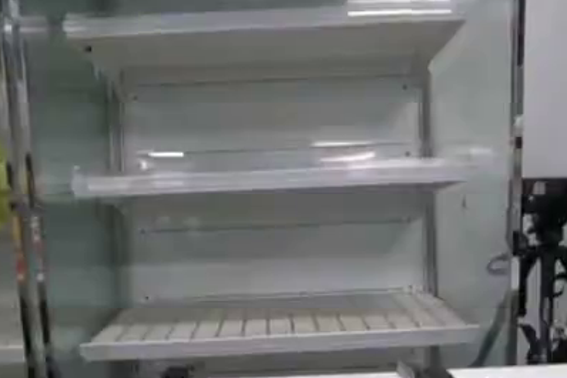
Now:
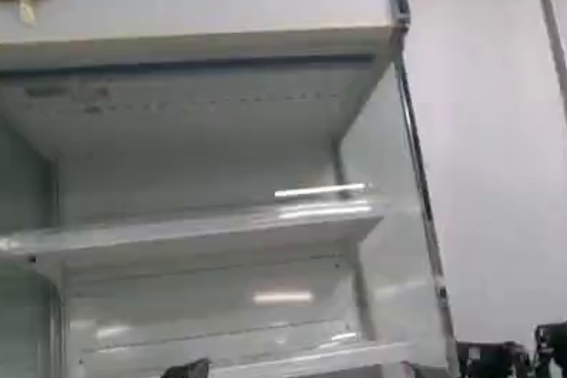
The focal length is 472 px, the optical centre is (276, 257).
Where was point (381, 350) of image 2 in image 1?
[438, 168]
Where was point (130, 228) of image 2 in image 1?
[186, 16]
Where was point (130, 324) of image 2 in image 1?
[186, 131]
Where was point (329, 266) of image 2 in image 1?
[397, 86]
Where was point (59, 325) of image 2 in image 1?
[118, 127]
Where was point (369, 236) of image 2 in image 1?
[447, 50]
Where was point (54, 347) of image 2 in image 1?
[115, 147]
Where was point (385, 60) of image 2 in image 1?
out of view
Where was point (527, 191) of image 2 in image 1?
out of view
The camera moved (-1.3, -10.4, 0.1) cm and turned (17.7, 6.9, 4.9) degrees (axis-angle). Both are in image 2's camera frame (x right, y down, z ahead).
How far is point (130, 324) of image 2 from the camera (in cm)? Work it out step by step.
Match in image 1: (186, 131)
Lens distortion: small
With the camera's turn undone = (186, 131) rotated by (-17.7, -6.9, -4.9) degrees = (125, 289)
Shift in y = 289 - 324 = -35 px
Pixels from centre = 289 - 257 = 32 px
Depth = (focal length * move down - pixels from centre * move ahead) / shift = (472 * (-10.4) - 32 * 0.1) / (-35) = (-4908.8 - 3.2) / (-35) = -4912 / (-35) = 140.3 cm
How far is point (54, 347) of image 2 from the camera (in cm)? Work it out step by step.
Match in image 1: (115, 147)
Lens distortion: small
With the camera's turn undone = (115, 147) rotated by (-17.7, -6.9, -4.9) degrees = (49, 310)
Shift in y = 310 - 347 = -37 px
Pixels from centre = 310 - 257 = 53 px
Depth = (focal length * move down - pixels from centre * move ahead) / shift = (472 * (-10.4) - 53 * 0.1) / (-37) = (-4908.8 - 5.3) / (-37) = -4914.1 / (-37) = 132.8 cm
